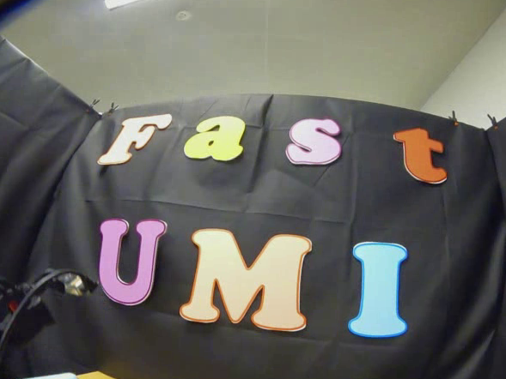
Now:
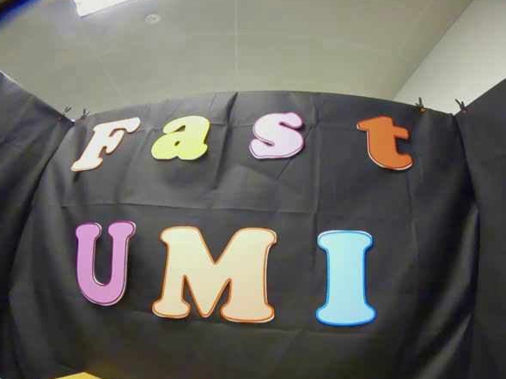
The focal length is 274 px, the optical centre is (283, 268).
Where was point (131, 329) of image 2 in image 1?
[153, 331]
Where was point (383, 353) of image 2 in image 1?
[410, 366]
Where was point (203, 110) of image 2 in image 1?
[238, 110]
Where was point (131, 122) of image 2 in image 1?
[162, 118]
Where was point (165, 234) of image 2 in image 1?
[196, 236]
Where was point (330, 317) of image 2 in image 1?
[362, 329]
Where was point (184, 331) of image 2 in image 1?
[211, 336]
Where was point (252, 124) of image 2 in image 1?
[288, 128]
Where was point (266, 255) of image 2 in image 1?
[301, 263]
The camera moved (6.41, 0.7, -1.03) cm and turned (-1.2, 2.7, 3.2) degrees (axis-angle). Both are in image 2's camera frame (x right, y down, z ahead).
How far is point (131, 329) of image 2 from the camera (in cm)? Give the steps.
Same point in image 1: (153, 331)
Lens distortion: too large to triangulate
Depth ≈ 76.4 cm
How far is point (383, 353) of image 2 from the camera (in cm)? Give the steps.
Same point in image 1: (410, 366)
Lens distortion: too large to triangulate
Depth ≈ 73.3 cm
